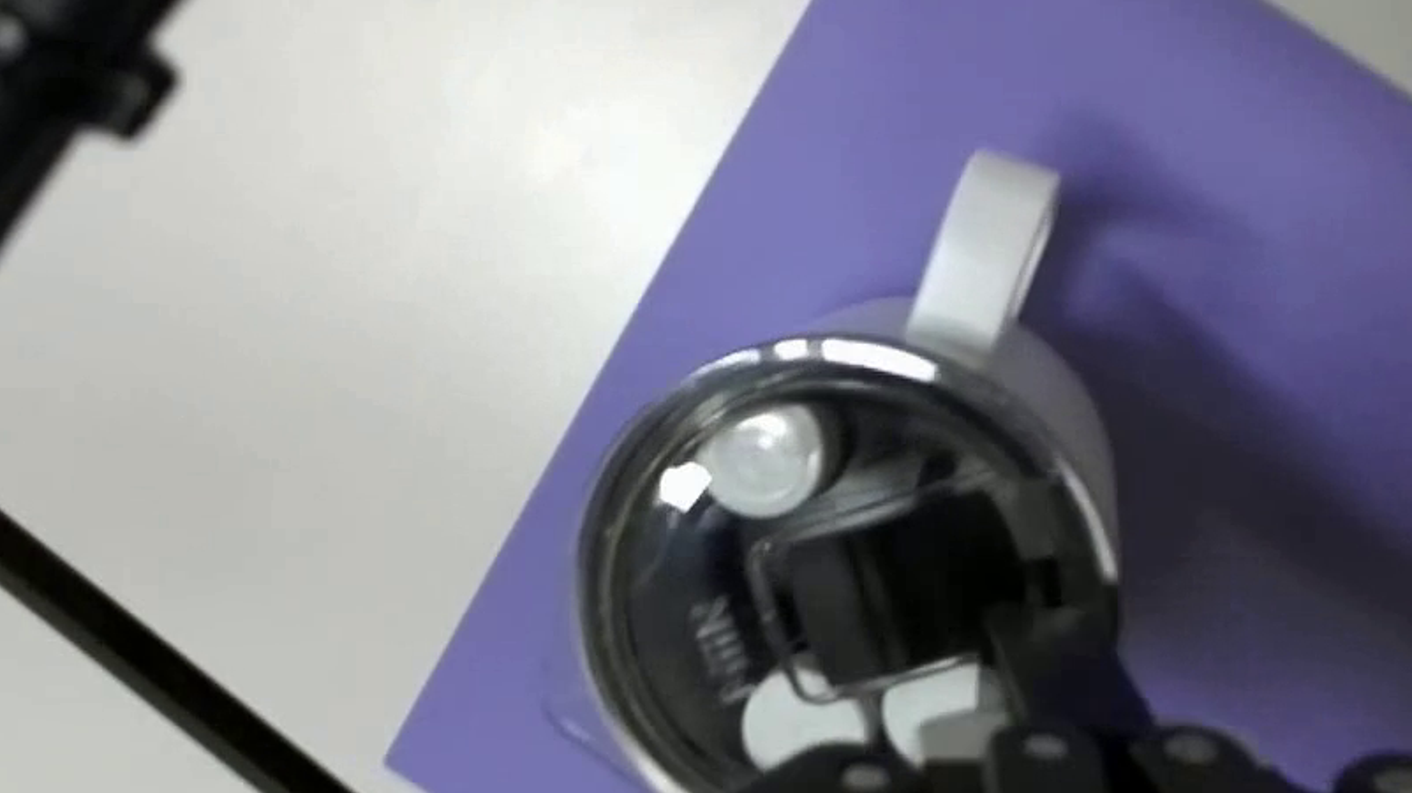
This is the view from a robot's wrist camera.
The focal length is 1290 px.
### The lid at (843, 501), length end to end in inches? Round it.
3 inches.

### What would you say the width of the lid at (843, 501) is in inches? Round it.
2 inches.

